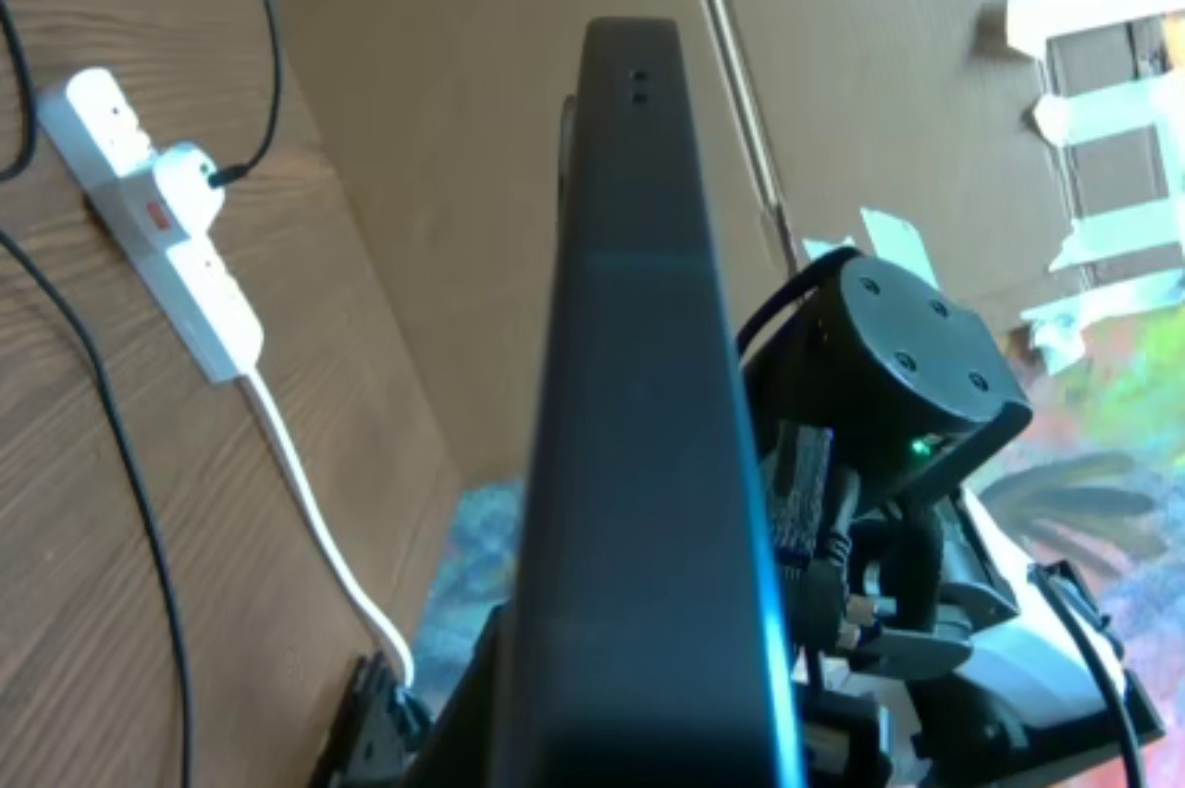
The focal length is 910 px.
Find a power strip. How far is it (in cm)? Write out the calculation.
Position in the image: (159, 201)
Edge pixels: (80, 72), (259, 346)
Apparent span = √((259 − 80)² + (346 − 72)²) = 327 px
Real span ≈ 19.9 cm
Distance = focal length × real span / apparent span = 910 × 19.9 / 327 = 55.4 cm
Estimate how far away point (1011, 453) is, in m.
1.06
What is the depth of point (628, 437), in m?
0.07
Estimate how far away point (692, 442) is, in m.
0.07
